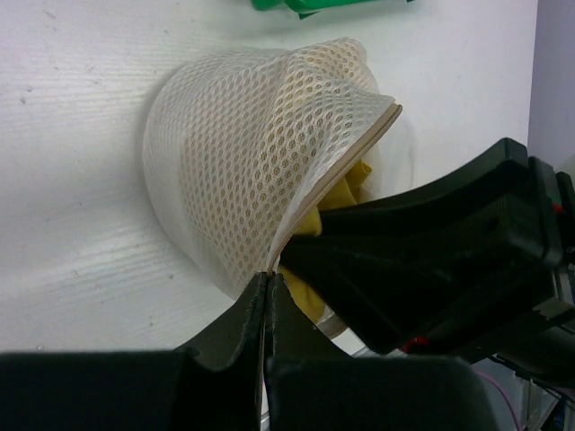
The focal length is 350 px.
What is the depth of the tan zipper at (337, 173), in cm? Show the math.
Physical span ≈ 8.7 cm
Opposite edges: (272, 255), (394, 104)
Span in the image = √((394 − 272)² + (255 − 104)²) = 194 px
Distance = focal length × physical span / span in the image = 350 × 8.7 / 194 = 15.7 cm
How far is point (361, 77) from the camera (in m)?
0.196
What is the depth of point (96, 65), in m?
0.206
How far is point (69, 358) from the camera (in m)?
0.033
